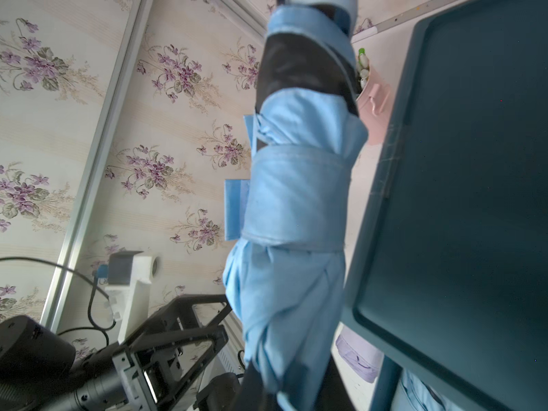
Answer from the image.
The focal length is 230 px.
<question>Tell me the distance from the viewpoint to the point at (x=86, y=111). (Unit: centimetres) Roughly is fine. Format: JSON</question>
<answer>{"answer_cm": 48}</answer>
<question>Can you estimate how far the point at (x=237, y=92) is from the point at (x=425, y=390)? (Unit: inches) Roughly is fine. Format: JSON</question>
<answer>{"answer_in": 27}</answer>
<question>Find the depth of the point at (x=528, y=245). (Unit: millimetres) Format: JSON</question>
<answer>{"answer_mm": 91}</answer>
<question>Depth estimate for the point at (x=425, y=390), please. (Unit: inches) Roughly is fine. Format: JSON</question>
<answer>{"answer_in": 5}</answer>
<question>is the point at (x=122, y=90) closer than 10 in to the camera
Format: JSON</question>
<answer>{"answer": false}</answer>
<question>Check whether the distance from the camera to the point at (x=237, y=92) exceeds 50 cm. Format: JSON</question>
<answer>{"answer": true}</answer>
